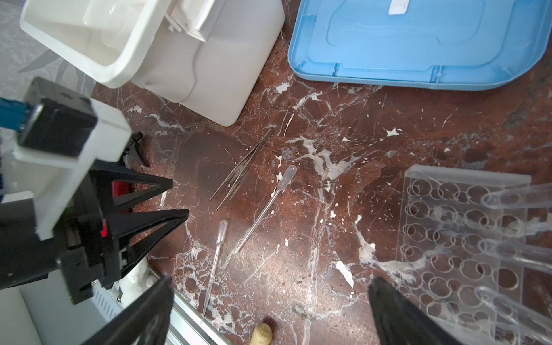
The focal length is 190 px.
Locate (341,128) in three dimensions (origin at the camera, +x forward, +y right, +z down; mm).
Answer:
(245, 92, -54)

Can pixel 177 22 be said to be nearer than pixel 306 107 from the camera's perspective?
Yes

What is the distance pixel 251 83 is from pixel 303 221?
0.195 metres

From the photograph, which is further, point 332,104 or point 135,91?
point 135,91

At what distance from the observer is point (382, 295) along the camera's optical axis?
0.082 m

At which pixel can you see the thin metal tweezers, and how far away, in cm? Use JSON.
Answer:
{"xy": [254, 152], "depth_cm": 29.1}

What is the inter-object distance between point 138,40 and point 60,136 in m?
0.081

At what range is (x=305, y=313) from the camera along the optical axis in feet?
0.755

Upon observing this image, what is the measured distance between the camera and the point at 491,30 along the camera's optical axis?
19.4 cm

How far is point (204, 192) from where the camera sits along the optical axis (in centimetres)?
31.8

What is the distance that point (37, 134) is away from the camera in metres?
0.105

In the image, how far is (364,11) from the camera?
9.79 inches

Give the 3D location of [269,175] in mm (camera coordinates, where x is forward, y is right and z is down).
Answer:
(276, 1, 2)

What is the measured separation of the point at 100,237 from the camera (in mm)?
155

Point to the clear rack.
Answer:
(448, 209)

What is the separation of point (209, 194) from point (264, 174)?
10.1 cm

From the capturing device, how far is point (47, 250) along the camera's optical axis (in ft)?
0.456

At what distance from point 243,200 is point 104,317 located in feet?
1.170

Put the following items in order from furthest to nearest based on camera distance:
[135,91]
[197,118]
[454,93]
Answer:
[135,91] → [197,118] → [454,93]
